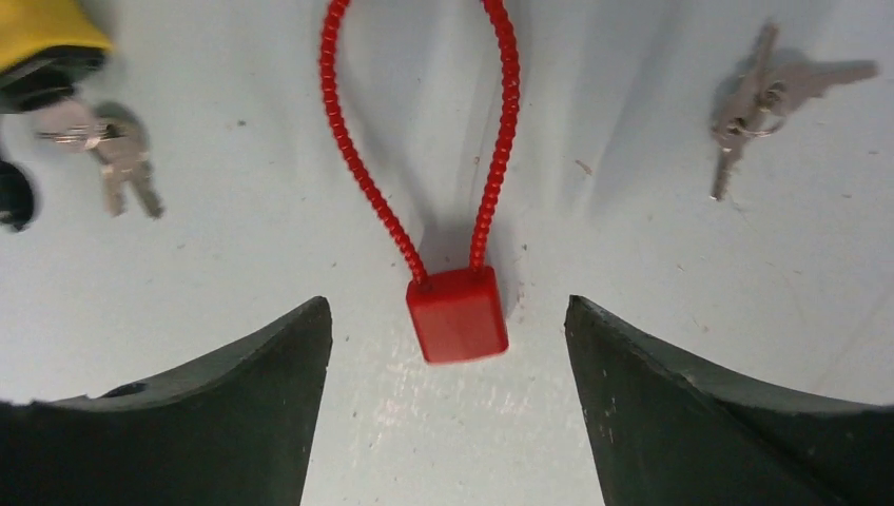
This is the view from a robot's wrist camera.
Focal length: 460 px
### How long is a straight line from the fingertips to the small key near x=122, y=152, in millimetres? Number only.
133

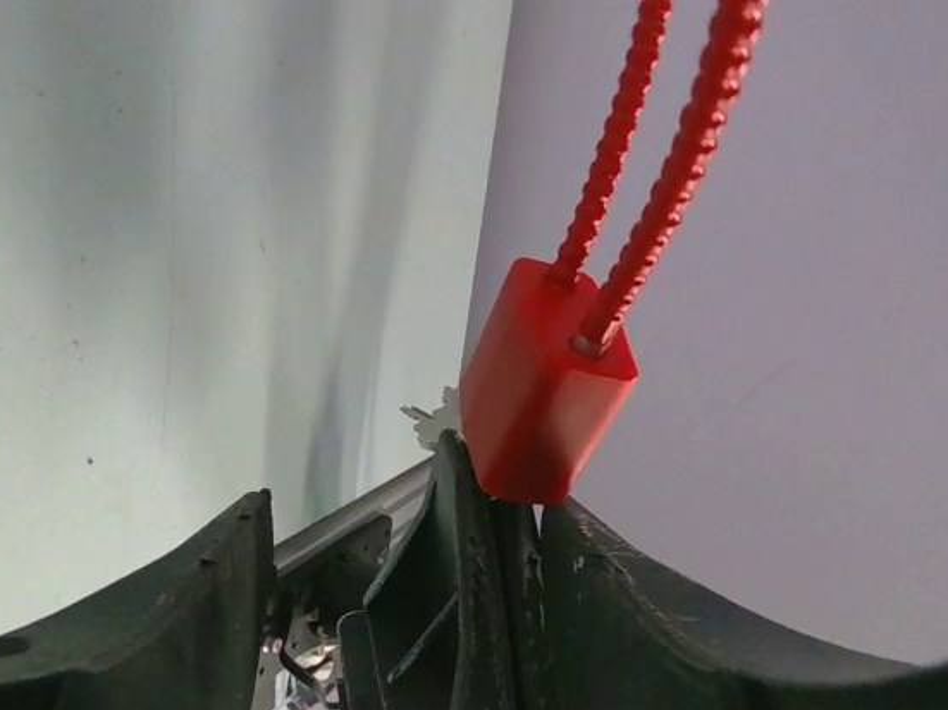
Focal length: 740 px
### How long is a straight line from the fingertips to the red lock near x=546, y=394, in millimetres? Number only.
41

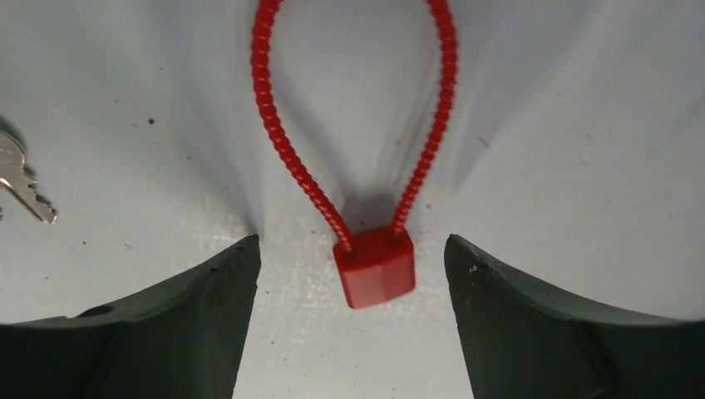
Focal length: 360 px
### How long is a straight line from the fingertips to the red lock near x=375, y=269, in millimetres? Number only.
14

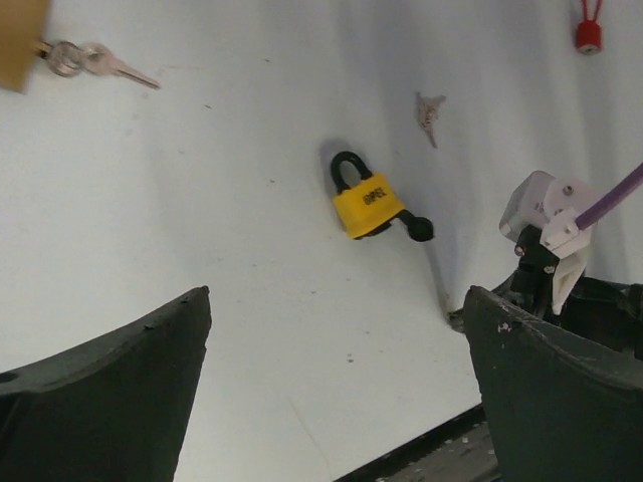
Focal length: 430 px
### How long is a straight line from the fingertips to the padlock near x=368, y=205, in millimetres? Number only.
180

